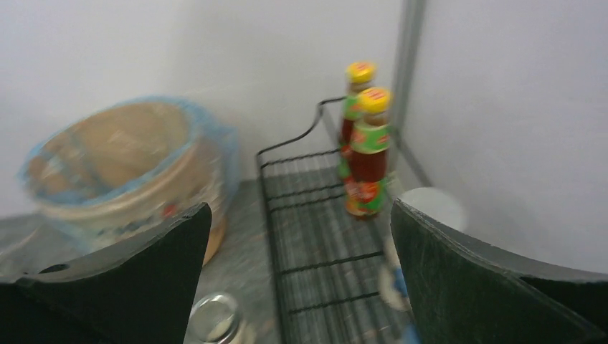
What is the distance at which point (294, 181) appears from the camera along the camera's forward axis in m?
0.704

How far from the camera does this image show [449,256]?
90 millimetres

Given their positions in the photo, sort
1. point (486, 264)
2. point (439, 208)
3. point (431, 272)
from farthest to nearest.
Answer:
point (439, 208) → point (431, 272) → point (486, 264)

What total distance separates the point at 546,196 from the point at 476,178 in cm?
11.5

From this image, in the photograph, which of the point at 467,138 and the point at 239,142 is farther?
the point at 239,142

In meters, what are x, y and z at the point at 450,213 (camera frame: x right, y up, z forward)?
(0.126, -0.035, 0.262)

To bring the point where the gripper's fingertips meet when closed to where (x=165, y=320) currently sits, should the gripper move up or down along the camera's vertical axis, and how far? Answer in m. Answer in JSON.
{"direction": "down", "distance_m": 0.031}

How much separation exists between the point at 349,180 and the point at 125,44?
0.419 meters

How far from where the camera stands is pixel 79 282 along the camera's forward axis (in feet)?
0.206

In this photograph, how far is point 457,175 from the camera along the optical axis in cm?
47.0

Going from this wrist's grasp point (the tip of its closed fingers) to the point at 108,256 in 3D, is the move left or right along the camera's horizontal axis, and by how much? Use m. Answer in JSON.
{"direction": "left", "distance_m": 0.052}

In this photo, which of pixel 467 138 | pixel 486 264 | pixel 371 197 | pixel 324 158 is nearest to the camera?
pixel 486 264

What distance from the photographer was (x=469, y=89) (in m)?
0.413

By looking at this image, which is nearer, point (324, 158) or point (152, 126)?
point (152, 126)

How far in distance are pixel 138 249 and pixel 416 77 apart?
1.861 feet

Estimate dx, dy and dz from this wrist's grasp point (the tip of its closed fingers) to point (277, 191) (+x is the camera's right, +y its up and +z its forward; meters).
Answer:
(-0.055, -0.025, 0.538)

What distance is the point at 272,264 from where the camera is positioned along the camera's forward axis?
0.561 m

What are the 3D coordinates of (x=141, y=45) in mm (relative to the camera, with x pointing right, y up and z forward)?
(-262, 207, 501)

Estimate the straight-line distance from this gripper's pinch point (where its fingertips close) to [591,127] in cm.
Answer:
27.0

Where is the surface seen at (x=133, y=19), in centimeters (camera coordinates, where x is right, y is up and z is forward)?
(-26.0, 23.6, 47.4)

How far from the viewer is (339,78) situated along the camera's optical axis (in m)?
0.587

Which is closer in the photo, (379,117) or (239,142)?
(379,117)

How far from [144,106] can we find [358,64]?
37.1 centimetres

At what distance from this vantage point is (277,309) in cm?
50.2

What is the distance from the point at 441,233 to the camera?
0.100 m

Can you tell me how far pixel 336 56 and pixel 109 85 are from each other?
0.405 metres

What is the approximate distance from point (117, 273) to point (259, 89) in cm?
53.9
